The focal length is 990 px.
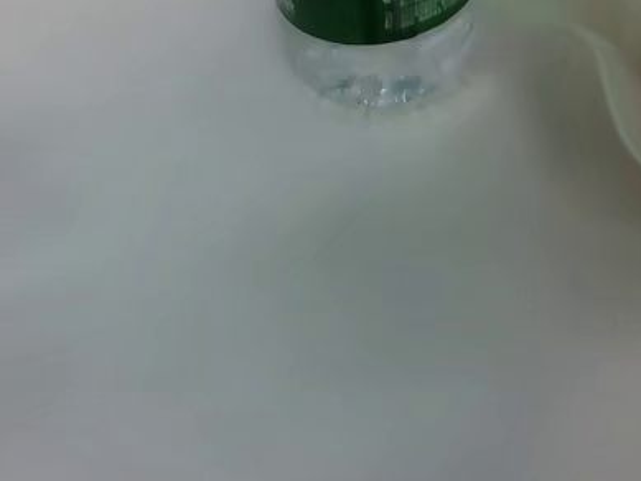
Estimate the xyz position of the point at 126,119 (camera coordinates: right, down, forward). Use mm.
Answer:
(-60, -37, 306)

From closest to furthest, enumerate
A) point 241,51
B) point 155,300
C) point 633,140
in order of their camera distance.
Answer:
point 633,140 → point 155,300 → point 241,51

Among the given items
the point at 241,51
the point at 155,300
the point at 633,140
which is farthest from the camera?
the point at 241,51

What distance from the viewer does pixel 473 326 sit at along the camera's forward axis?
0.24 m

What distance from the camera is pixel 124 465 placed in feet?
0.75

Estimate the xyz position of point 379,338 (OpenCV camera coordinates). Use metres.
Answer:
(0.014, 0.024, 0.243)

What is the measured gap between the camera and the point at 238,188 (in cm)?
28.2

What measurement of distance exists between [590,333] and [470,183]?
0.185 ft

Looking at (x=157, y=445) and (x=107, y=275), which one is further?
(x=107, y=275)

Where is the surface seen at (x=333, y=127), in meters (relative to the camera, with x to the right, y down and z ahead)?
(0.004, -0.033, 0.293)

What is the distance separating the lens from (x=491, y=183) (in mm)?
272

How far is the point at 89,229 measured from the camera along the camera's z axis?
0.28 meters

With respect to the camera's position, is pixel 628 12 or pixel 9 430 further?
pixel 628 12

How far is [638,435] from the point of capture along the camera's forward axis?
0.22 meters

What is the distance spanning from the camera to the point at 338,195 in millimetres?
276

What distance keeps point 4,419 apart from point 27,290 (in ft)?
0.13

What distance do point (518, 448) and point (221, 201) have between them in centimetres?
10.8

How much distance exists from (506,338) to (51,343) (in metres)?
0.11

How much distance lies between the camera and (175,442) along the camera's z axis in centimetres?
23.1

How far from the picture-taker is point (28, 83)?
32.4cm

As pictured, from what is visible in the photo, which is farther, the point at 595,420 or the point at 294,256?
the point at 294,256

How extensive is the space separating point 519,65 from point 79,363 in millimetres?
155
